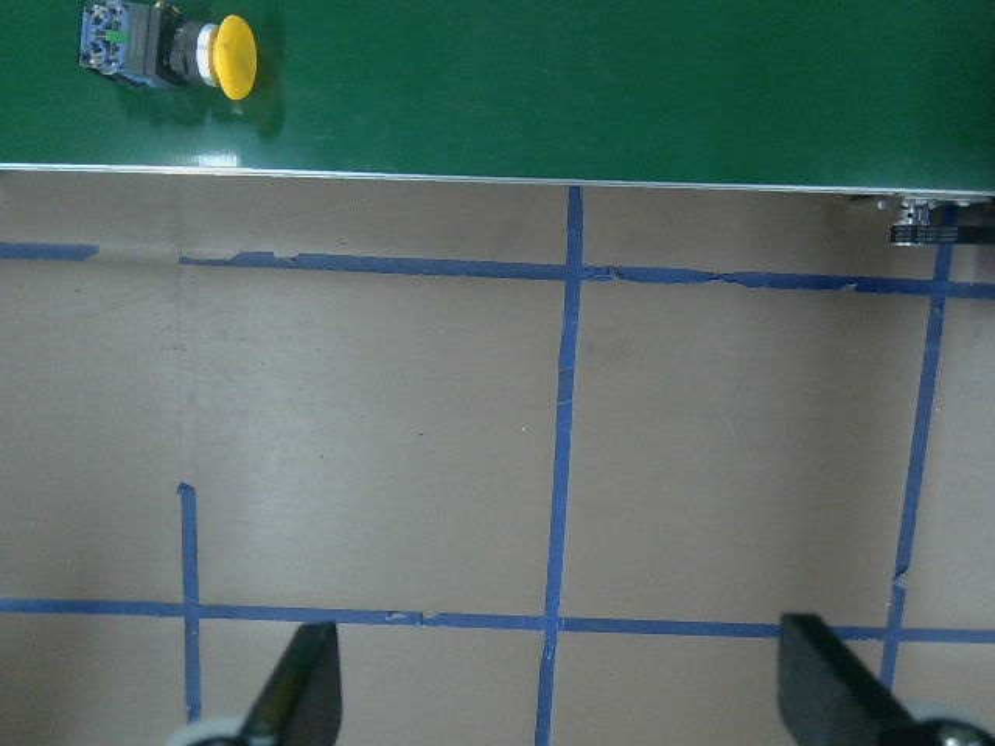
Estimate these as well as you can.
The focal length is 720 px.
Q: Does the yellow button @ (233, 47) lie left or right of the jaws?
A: left
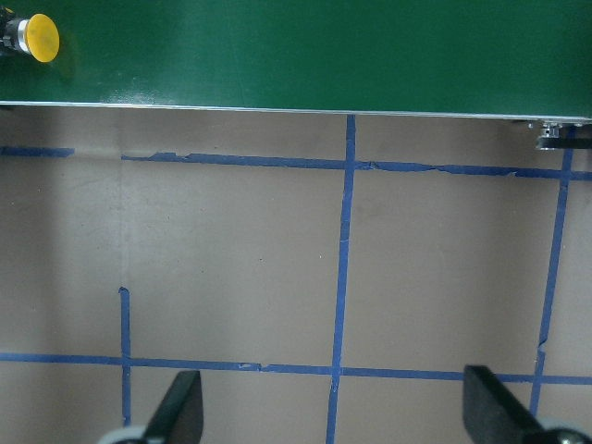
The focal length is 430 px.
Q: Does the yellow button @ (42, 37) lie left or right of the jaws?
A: left
